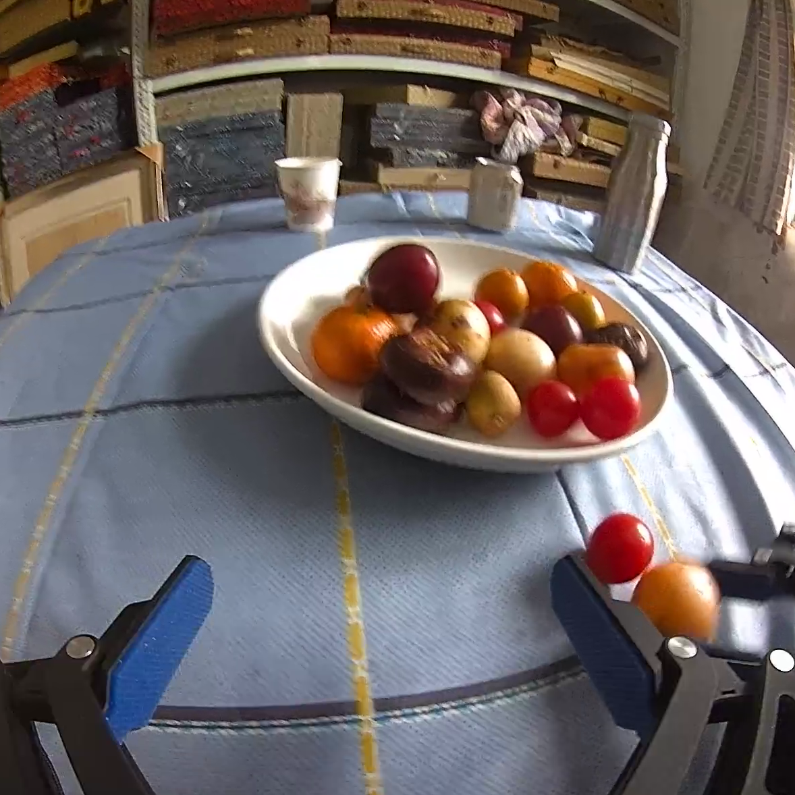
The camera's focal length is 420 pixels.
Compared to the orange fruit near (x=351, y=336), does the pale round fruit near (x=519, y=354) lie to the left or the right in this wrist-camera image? right
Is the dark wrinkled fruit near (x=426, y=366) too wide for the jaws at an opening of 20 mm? yes
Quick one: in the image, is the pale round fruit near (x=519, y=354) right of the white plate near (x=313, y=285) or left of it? right
